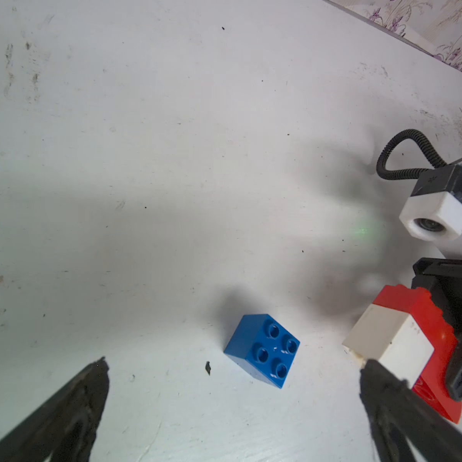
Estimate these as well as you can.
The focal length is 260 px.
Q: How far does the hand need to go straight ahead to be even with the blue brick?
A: 55 mm
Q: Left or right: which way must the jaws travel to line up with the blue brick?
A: Right
